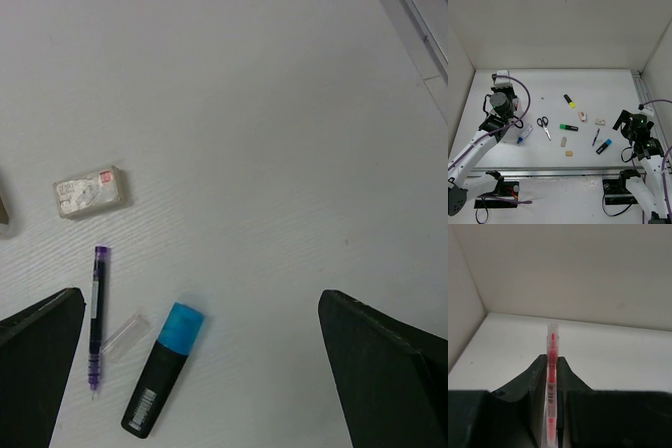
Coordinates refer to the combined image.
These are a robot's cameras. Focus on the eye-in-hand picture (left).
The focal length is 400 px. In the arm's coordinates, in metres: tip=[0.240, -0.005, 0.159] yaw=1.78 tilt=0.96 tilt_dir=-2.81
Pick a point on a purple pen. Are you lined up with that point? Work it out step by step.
Purple pen: at (95, 316)
Spot straight below the gripper: (238, 289)
Error right in the image ≈ -0.113 m
Error up in the image ≈ -0.021 m
Image right, in the arm's axes = (cos(yaw), sin(yaw)) = (cos(1.78), sin(1.78)) = (-0.208, 0.978)
Image up, in the arm's axes = (-sin(yaw), cos(yaw)) = (-0.978, -0.208)
Move = error right × image right + error up × image up = -0.113 × (-0.208, 0.978) + (-0.021) × (-0.978, -0.208) = (0.044, -0.106) m
Target = tip + move = (0.240, -0.005) + (0.044, -0.106) = (0.284, -0.111) m
Length of the move = √(0.044² + (-0.106)²) = 0.115 m
Lined up (within 0.02 m)? 0.115 ≥ 0.02, so no
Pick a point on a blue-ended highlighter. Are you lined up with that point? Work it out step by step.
Blue-ended highlighter: at (159, 371)
Spot straight below the gripper: (238, 289)
Error right in the image ≈ -0.058 m
Error up in the image ≈ -0.060 m
Image right, in the arm's axes = (cos(yaw), sin(yaw)) = (cos(1.78), sin(1.78)) = (-0.208, 0.978)
Image up, in the arm's axes = (-sin(yaw), cos(yaw)) = (-0.978, -0.208)
Move = error right × image right + error up × image up = -0.058 × (-0.208, 0.978) + (-0.060) × (-0.978, -0.208) = (0.071, -0.044) m
Target = tip + move = (0.240, -0.005) + (0.071, -0.044) = (0.311, -0.049) m
Length of the move = √(0.071² + (-0.044)²) = 0.084 m
Lined up (within 0.02 m)? 0.084 ≥ 0.02, so no
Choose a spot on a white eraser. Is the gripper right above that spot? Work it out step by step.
White eraser: at (89, 192)
Spot straight below the gripper: (238, 289)
Error right in the image ≈ -0.117 m
Error up in the image ≈ 0.077 m
Image right, in the arm's axes = (cos(yaw), sin(yaw)) = (cos(1.78), sin(1.78)) = (-0.208, 0.978)
Image up, in the arm's axes = (-sin(yaw), cos(yaw)) = (-0.978, -0.208)
Move = error right × image right + error up × image up = -0.117 × (-0.208, 0.978) + 0.077 × (-0.978, -0.208) = (-0.051, -0.130) m
Target = tip + move = (0.240, -0.005) + (-0.051, -0.130) = (0.189, -0.135) m
Length of the move = √((-0.051)² + (-0.130)²) = 0.140 m
Lined up (within 0.02 m)? 0.140 ≥ 0.02, so no
